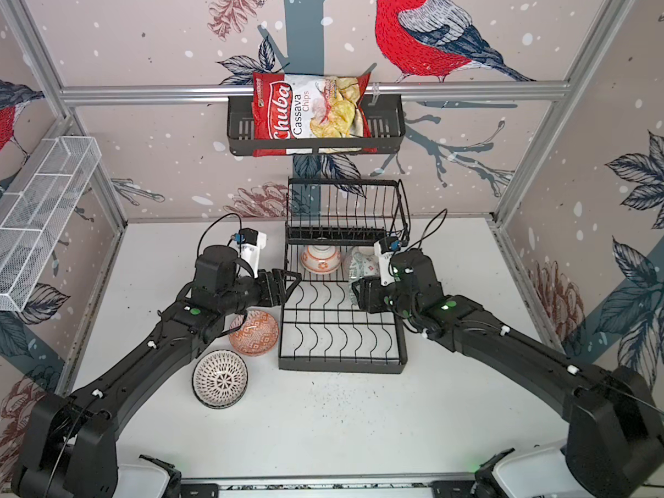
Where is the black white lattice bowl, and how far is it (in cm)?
(219, 378), 86.6 cm
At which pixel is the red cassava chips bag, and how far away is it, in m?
(285, 106), 0.882 m
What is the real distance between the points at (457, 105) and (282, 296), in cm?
68.1
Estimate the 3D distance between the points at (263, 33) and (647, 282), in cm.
91.8
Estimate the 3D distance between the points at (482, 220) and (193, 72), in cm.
93.3
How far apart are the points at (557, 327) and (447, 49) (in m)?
0.742
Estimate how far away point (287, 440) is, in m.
0.820
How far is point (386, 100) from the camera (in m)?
0.936
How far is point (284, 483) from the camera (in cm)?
77.9
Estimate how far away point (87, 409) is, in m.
0.439
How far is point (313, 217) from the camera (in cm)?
119.3
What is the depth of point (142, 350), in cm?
53.1
